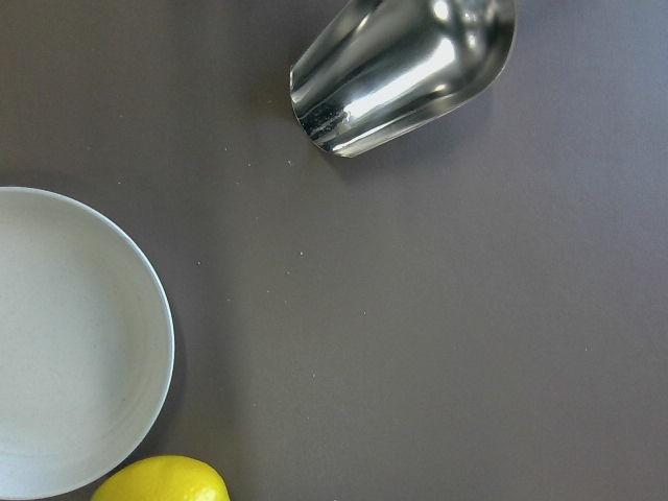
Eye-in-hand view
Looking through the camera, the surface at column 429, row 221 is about 13 inches away.
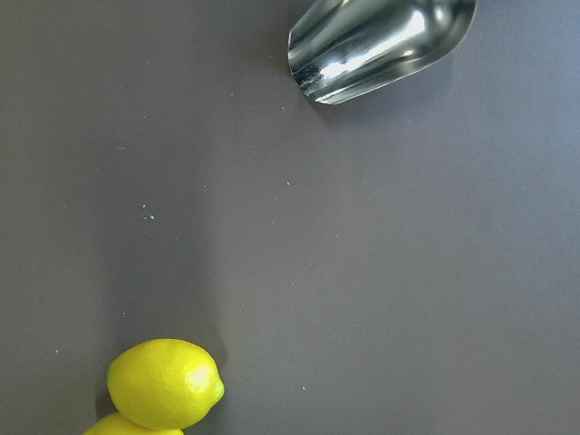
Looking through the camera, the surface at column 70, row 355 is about 14 inches away.
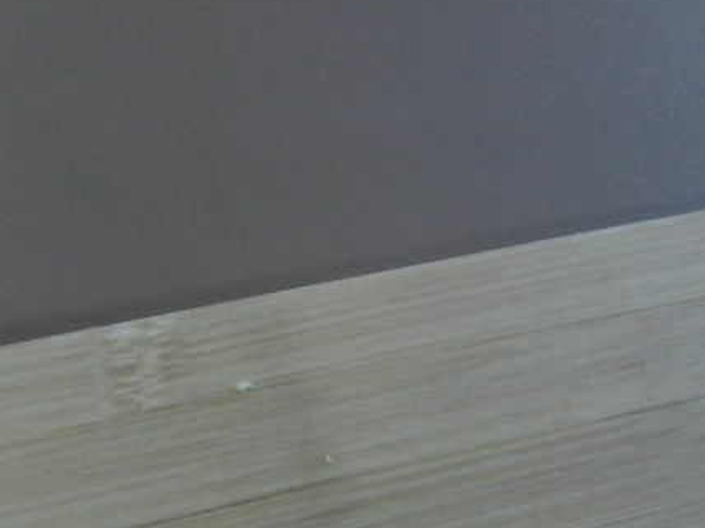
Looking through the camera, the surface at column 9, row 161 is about 7 inches away.
